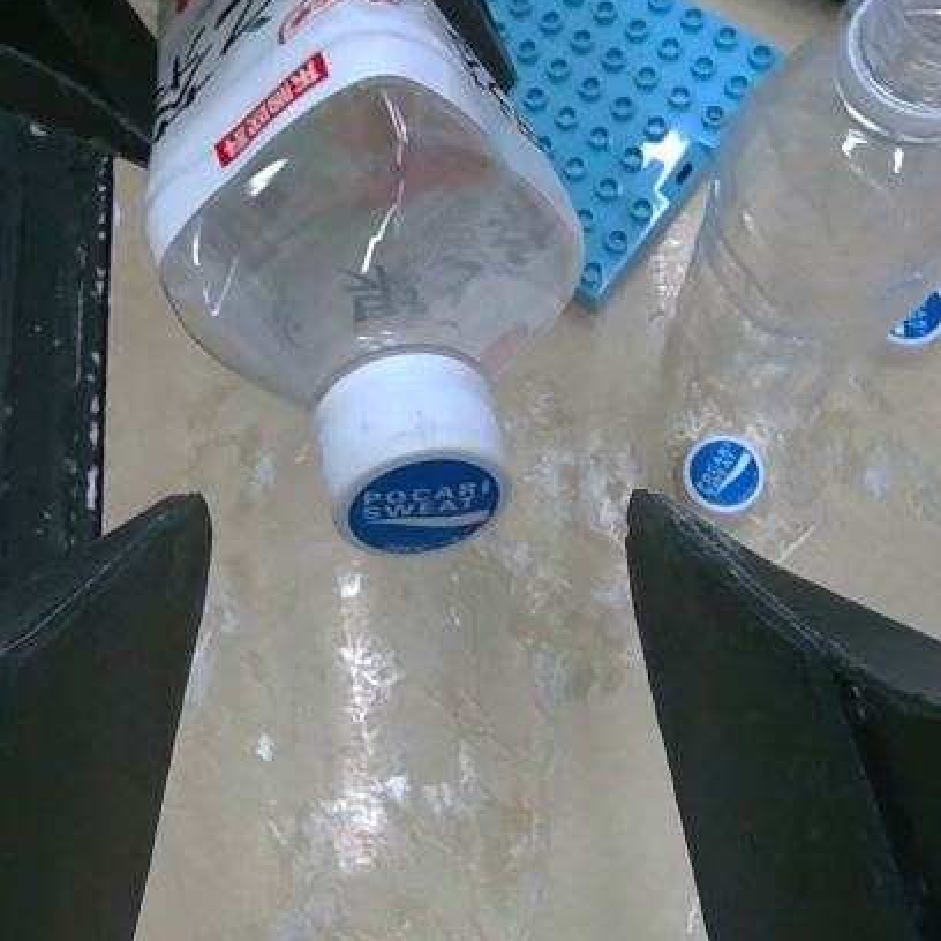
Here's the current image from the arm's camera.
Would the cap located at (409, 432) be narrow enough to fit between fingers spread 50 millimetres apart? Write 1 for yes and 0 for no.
1

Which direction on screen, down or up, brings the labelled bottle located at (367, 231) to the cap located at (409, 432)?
down

